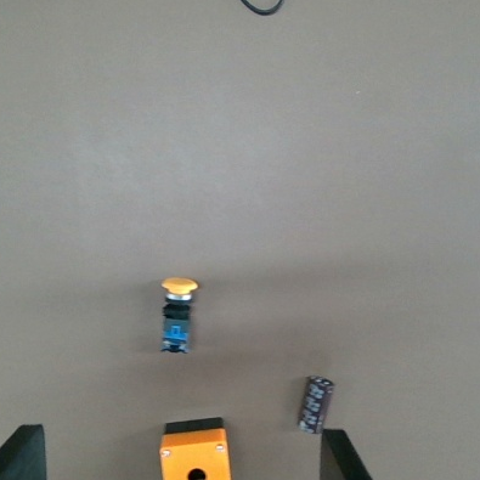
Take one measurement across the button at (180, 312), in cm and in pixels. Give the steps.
Actual size ≈ 8.5 cm
Endpoints: (180, 277), (180, 353)
Apparent size = 353 - 277 = 76 px
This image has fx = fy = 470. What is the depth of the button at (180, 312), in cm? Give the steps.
Depth = focal length · actual size / apparent size = 470 · 8.5 / 76 = 52.6 cm
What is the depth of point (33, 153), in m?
0.524
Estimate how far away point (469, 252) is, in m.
0.555
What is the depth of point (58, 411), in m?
0.563
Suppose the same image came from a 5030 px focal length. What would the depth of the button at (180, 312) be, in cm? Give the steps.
Depth = focal length · actual size / apparent size = 5030 · 8.5 / 76 = 562.6 cm
